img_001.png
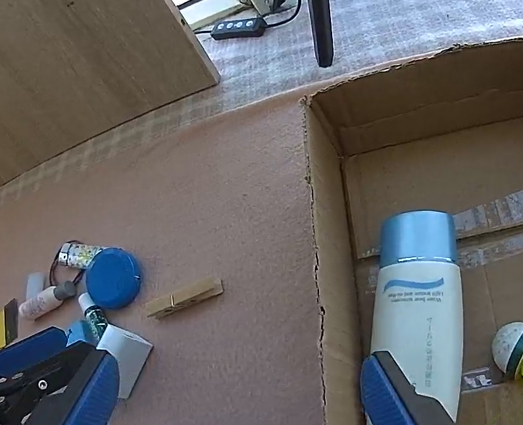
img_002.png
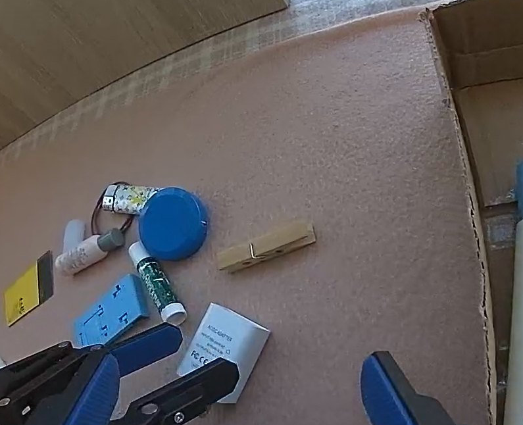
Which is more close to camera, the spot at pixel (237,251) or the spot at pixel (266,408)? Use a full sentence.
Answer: Looking at the spot at pixel (237,251) and the spot at pixel (266,408), the camera sits closer to the spot at pixel (266,408).
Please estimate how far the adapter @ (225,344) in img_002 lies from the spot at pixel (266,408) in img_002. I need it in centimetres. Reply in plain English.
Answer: Straight-line distance, the adapter @ (225,344) in img_002 to the spot at pixel (266,408) in img_002: 4.3 cm.
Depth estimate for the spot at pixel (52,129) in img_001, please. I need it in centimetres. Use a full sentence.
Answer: The depth of the spot at pixel (52,129) in img_001 is 45.3 cm.
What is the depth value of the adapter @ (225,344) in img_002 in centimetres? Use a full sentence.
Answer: The scene depth at the adapter @ (225,344) in img_002 is 20.7 cm.
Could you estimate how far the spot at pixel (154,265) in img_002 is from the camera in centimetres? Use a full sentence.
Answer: From where the picture was taken, the spot at pixel (154,265) in img_002 is about 27.0 cm away.
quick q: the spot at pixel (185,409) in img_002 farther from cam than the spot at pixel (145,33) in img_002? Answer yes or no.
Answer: no
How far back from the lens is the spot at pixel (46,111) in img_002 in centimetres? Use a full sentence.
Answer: The range from the camera to the spot at pixel (46,111) in img_002 is 47.7 cm.
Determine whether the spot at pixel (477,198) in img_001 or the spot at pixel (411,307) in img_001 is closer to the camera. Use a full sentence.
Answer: Of the spot at pixel (477,198) in img_001 and the spot at pixel (411,307) in img_001, the one in front from the camera's view is the spot at pixel (411,307) in img_001.
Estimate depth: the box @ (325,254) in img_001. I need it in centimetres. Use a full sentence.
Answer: The distance from the camera to the box @ (325,254) in img_001 comes out to 19.7 cm.
